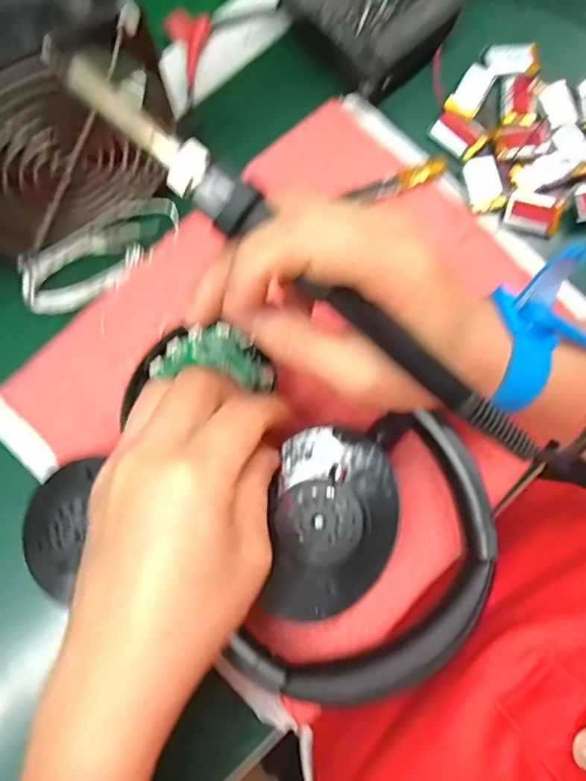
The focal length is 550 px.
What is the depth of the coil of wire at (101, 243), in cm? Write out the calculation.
Opposite edges: (22, 297), (179, 214)
Real size ≈ 10.1 cm
Apparent size = √((179 − 22)² + (297 − 214)²) = 178 px
Depth = focal length × real size / apparent size = 550 × 10.1 / 178 = 31.2 cm
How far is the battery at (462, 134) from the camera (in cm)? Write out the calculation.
Opposite edges: (437, 118), (481, 150)
Real size ≈ 3.3 cm
Apparent size = √((481 − 437)² + (150 − 118)²) = 54 px
Depth = focal length × real size / apparent size = 550 × 3.3 / 54 = 33.6 cm
